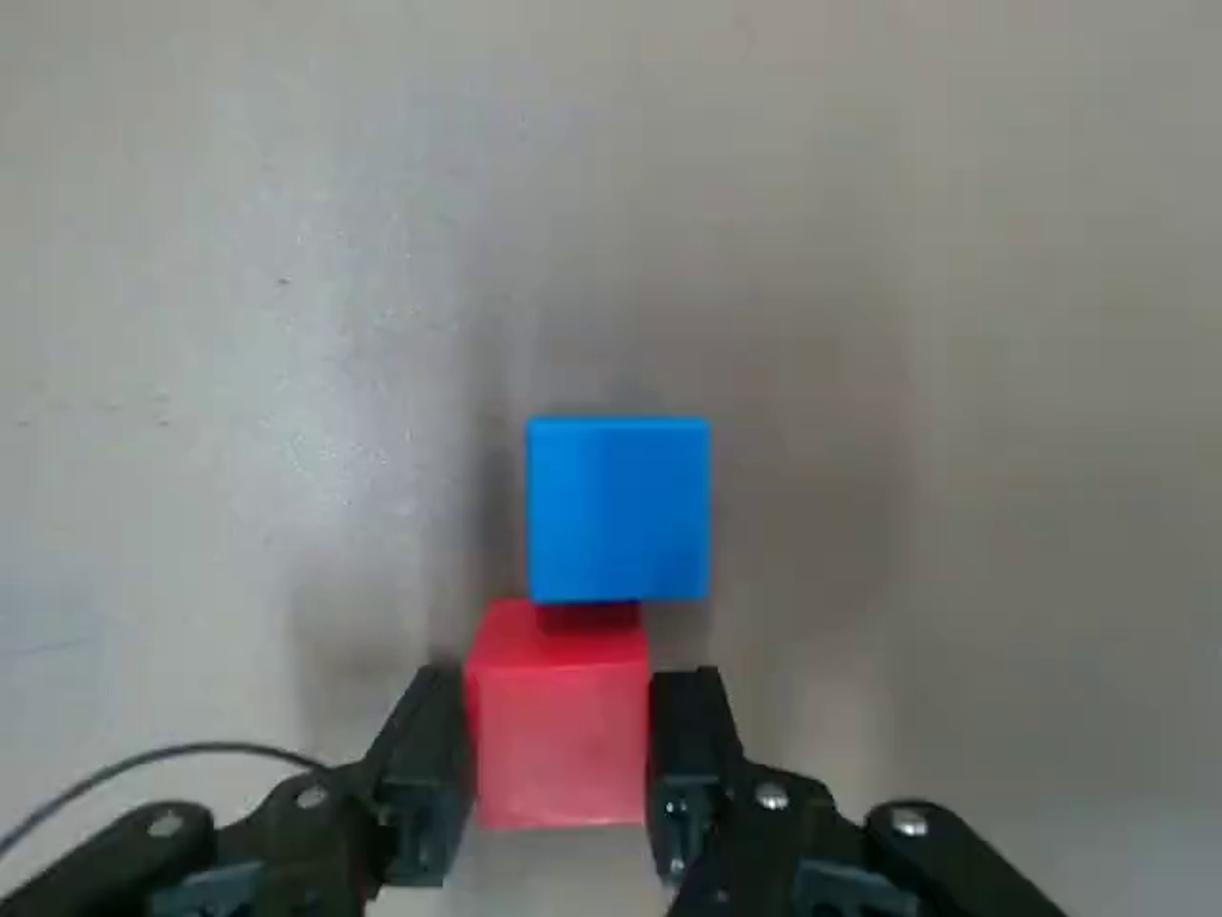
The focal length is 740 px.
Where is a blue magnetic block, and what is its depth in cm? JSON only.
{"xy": [615, 507], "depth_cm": 13.9}
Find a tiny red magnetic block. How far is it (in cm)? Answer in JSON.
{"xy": [556, 736], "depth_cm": 13.2}
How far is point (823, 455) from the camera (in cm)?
18.0
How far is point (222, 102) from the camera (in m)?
0.16
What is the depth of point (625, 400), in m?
0.17
